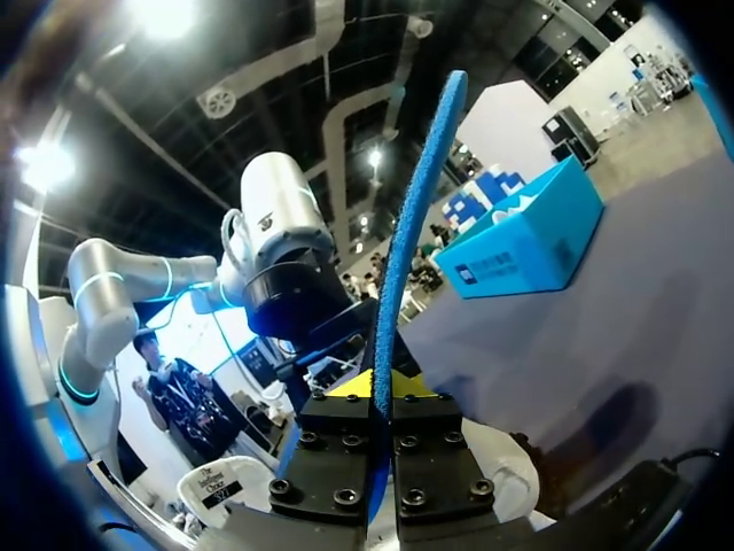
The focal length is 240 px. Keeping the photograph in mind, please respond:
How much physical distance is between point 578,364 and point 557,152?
5930 millimetres

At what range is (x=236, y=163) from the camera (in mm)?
4094

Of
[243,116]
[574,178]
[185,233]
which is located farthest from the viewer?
[185,233]

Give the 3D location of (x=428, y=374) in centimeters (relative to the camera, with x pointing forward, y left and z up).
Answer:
(41.6, -8.3, -17.0)

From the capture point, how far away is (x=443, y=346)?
483 mm

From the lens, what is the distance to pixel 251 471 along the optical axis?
107 millimetres

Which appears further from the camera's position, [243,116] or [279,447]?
[243,116]

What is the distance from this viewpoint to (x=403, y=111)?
18.266 feet

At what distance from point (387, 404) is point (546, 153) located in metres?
6.178

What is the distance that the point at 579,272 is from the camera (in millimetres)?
296

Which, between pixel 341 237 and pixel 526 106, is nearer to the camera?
pixel 526 106

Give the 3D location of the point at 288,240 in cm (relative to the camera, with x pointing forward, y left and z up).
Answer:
(22.7, 9.5, 4.2)

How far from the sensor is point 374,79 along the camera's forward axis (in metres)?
4.094

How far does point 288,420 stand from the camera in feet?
10.522

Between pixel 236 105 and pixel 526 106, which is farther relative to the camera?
pixel 526 106

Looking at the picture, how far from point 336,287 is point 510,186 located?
3.915 metres

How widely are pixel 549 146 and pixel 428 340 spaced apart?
5.907 meters

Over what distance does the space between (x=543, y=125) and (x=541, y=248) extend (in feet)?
19.852

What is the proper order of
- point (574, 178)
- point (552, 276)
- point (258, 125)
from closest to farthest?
1. point (552, 276)
2. point (574, 178)
3. point (258, 125)

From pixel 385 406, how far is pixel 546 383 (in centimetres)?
21.1

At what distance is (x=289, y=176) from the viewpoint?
0.887ft

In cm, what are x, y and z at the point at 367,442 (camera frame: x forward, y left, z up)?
(6.8, 0.5, -5.3)

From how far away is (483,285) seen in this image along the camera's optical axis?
0.511 m
